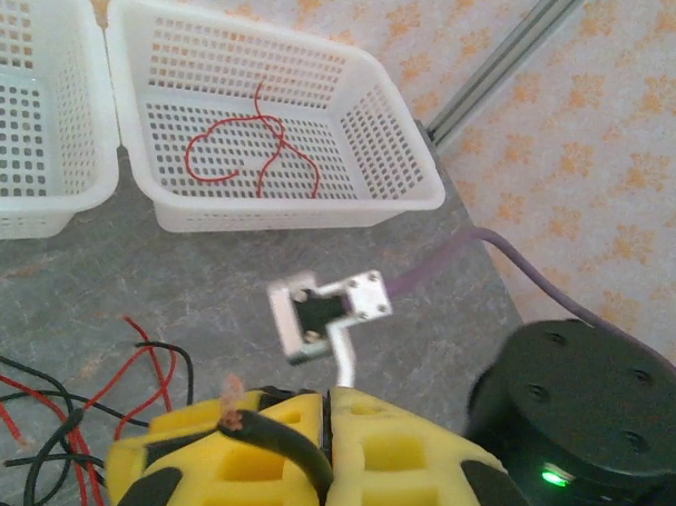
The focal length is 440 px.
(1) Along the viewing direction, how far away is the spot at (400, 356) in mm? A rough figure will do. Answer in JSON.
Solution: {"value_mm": 507}
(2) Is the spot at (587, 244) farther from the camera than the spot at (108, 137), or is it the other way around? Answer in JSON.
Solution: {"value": "spot at (587, 244)"}
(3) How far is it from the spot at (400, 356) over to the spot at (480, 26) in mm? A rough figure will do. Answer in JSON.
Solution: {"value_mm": 490}
